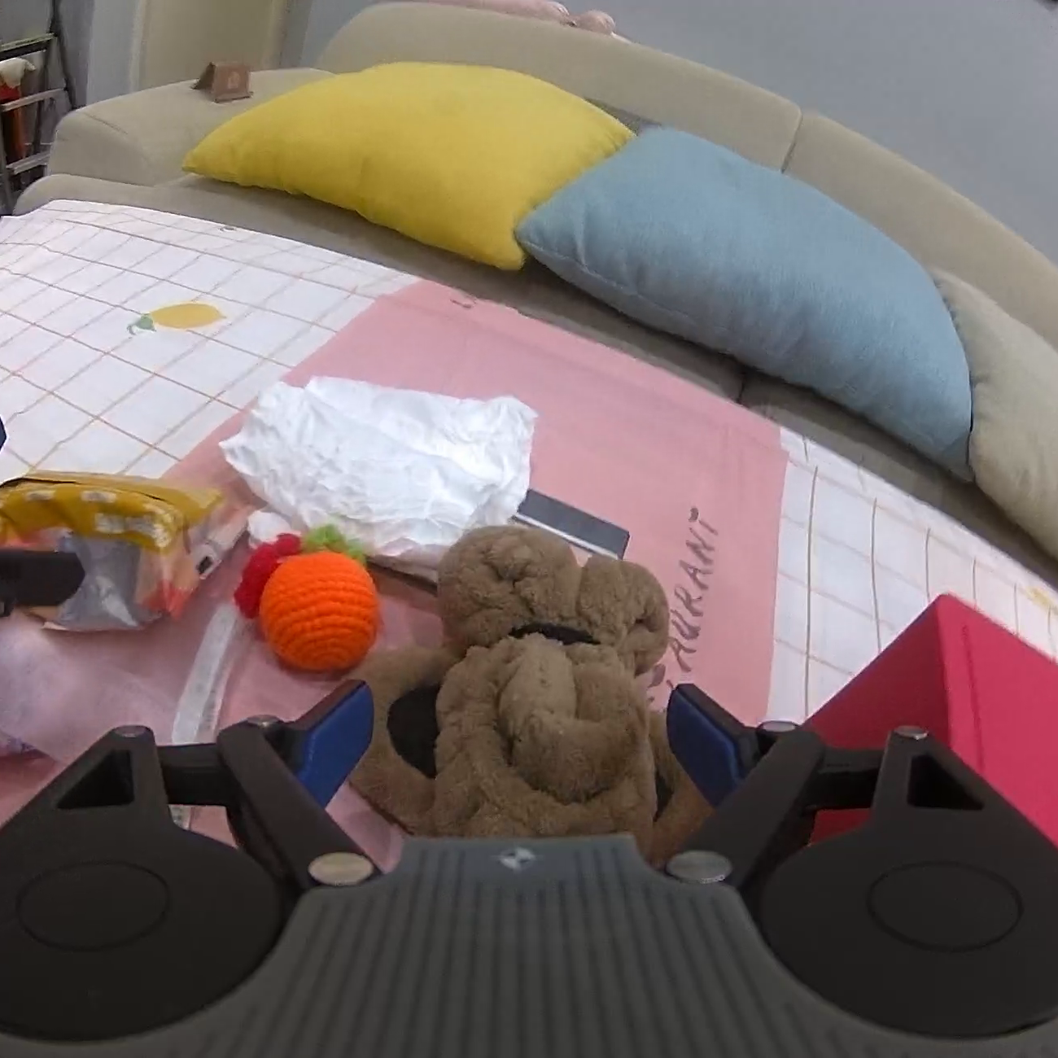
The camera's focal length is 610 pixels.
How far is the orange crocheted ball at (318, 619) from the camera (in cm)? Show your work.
Actual size ~ 4.0 cm
Endpoints: (318, 552), (318, 671)
Apparent size = 671 - 552 = 119 px
Depth = focal length * actual size / apparent size = 610 * 4.0 / 119 = 20.5 cm
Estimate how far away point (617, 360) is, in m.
0.406
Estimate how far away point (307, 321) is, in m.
0.358
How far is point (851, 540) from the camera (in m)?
0.338
